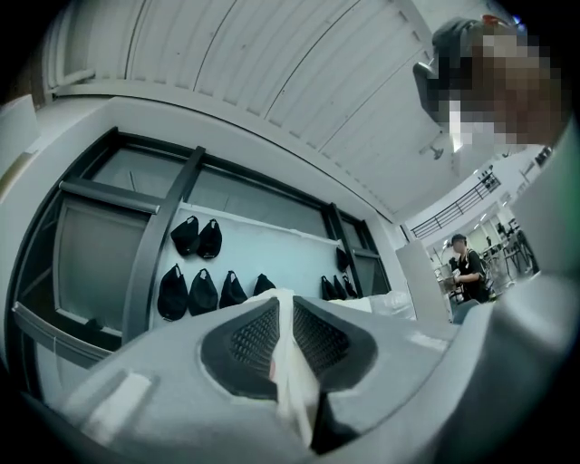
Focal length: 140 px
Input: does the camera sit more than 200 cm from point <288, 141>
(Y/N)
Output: N
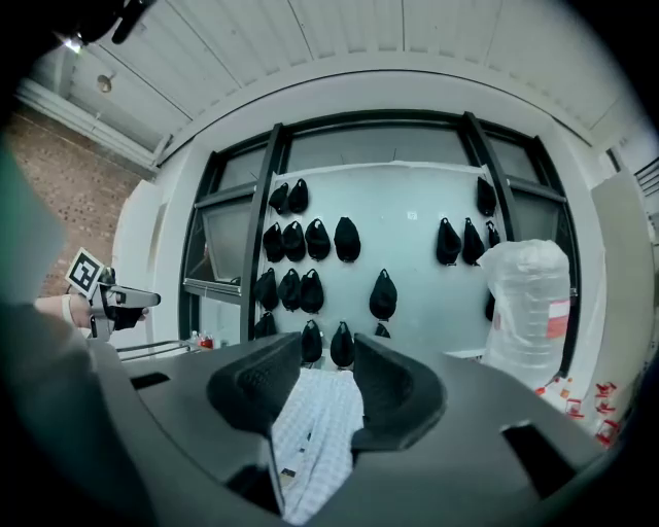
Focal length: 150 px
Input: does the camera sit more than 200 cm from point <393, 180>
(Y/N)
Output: N
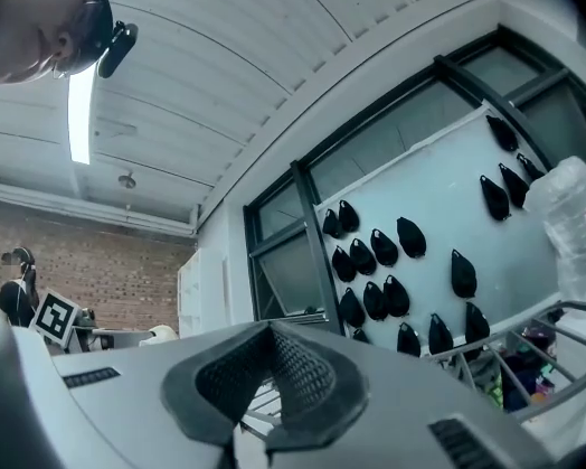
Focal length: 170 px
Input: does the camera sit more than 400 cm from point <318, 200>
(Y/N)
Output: N
